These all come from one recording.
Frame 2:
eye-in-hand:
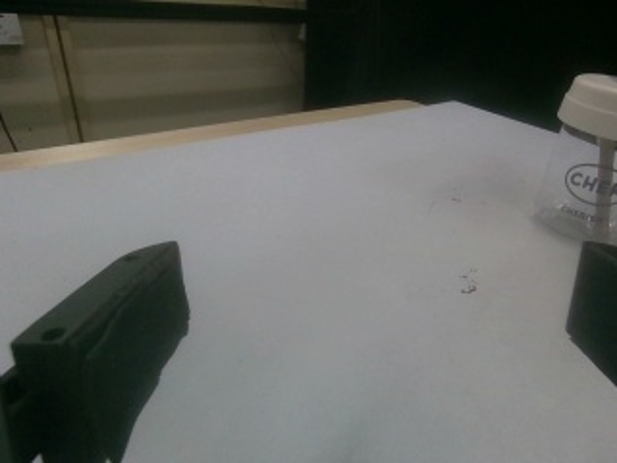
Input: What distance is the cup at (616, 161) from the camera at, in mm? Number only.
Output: 286
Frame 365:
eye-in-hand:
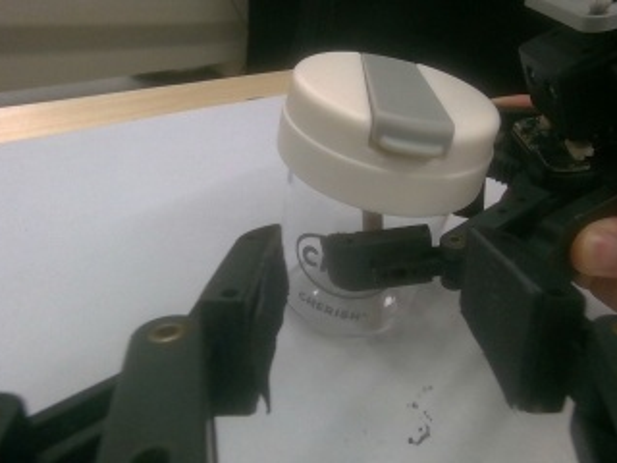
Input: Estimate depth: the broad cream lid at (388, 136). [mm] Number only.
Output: 127
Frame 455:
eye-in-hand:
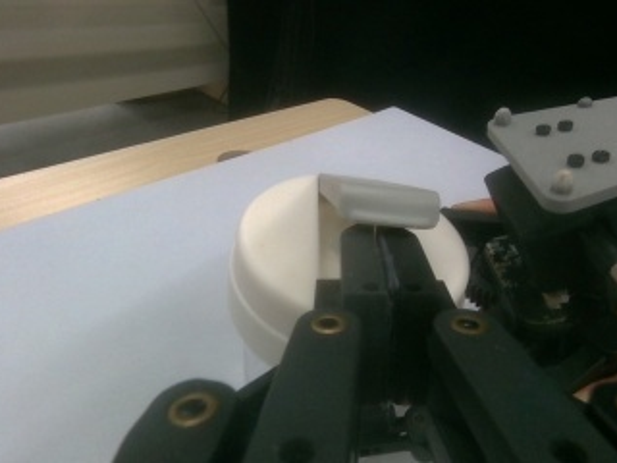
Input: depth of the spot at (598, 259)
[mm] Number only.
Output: 105
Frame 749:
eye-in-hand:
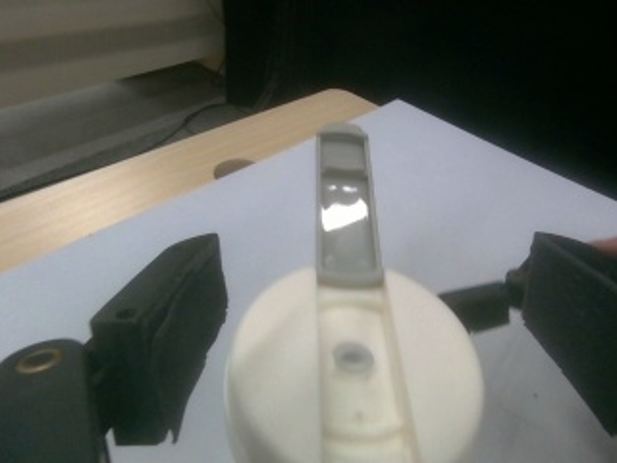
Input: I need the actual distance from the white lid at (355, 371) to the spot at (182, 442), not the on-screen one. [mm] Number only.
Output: 135
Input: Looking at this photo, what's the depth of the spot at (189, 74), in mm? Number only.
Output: 2027
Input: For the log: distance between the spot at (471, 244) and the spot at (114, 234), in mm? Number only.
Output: 283
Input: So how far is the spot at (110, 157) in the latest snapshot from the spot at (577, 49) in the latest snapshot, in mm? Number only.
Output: 1416
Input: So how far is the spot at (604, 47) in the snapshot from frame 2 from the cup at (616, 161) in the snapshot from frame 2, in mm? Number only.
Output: 622
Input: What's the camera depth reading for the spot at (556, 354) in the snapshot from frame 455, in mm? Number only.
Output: 131
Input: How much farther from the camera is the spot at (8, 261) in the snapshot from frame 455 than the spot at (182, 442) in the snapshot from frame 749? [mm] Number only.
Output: 54
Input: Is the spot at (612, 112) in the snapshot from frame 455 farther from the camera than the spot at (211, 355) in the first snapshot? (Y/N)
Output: N
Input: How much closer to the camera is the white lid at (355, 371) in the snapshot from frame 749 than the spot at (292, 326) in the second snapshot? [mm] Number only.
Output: 79
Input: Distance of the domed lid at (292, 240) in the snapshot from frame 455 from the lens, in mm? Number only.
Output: 124
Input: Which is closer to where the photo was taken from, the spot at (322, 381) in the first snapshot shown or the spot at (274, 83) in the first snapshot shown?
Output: spot at (322, 381) in the first snapshot shown
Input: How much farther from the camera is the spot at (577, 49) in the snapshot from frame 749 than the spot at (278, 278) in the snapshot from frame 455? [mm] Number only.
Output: 513
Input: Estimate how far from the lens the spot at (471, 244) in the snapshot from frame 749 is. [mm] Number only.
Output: 346
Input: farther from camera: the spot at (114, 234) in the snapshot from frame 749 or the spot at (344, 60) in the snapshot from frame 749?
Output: spot at (344, 60) in the snapshot from frame 749
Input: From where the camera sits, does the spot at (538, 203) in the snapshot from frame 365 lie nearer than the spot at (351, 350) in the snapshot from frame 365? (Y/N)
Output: Y
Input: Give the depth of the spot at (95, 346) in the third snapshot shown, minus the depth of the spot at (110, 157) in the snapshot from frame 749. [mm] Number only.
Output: -1273
